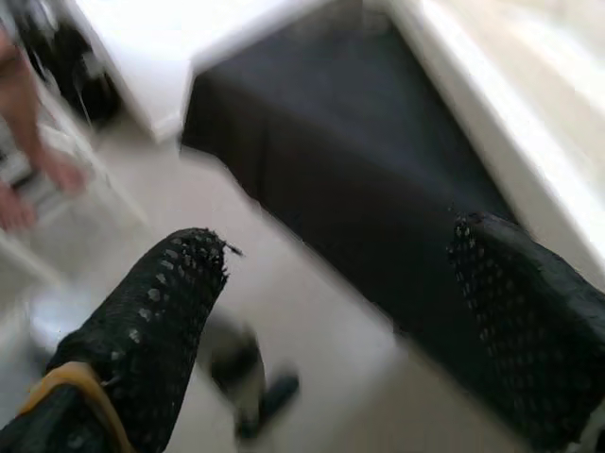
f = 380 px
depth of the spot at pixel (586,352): 5.6 centimeters
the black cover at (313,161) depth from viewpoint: 31.0 centimeters
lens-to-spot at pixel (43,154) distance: 93.6 centimeters
